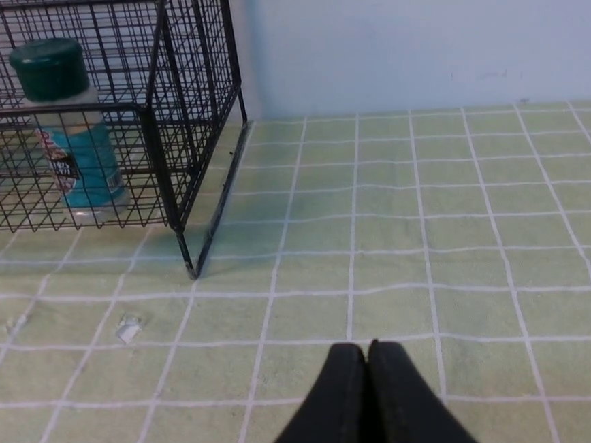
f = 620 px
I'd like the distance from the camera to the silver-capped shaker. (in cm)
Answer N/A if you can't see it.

N/A

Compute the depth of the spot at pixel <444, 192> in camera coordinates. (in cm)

49.5 centimetres

